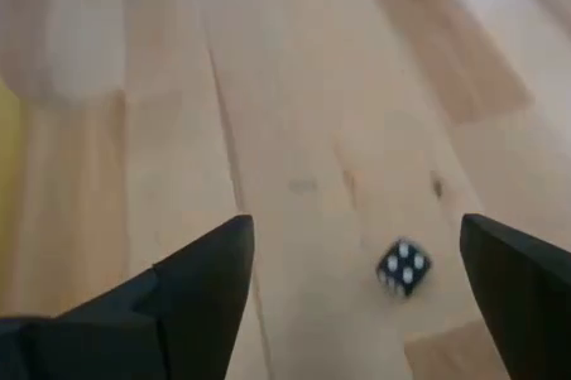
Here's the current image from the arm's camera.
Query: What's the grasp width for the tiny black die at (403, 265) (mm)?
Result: 15 millimetres.
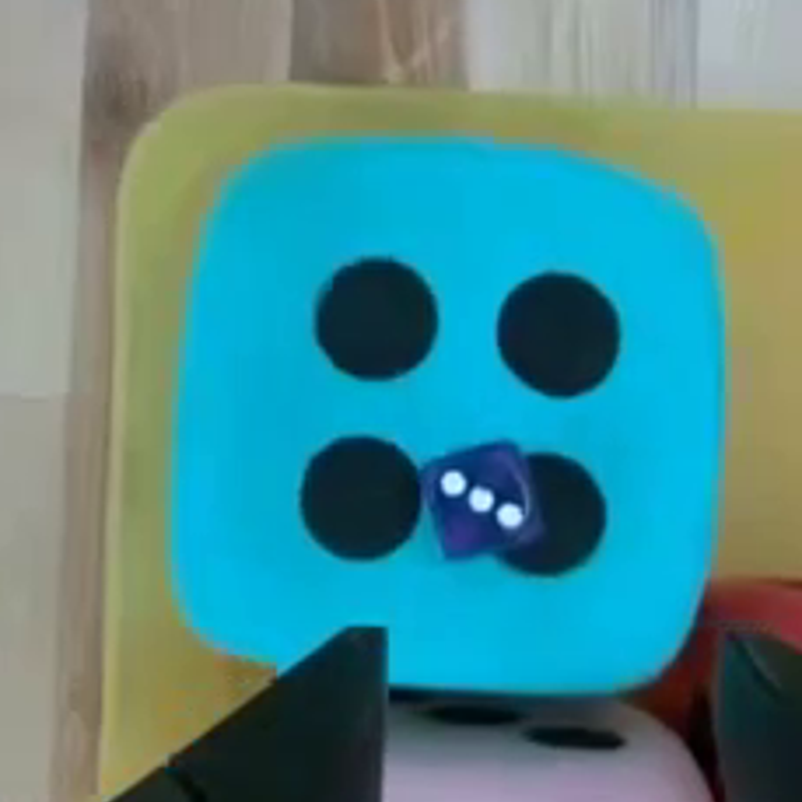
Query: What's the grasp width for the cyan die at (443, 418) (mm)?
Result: 76 millimetres.
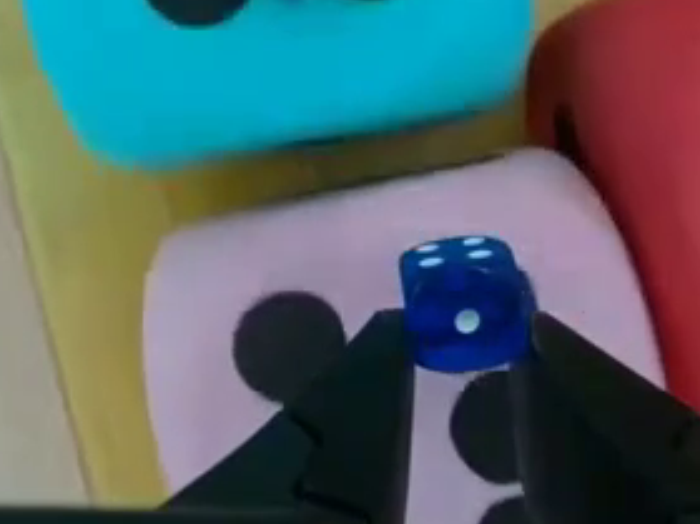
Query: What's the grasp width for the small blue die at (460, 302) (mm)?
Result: 16 millimetres.
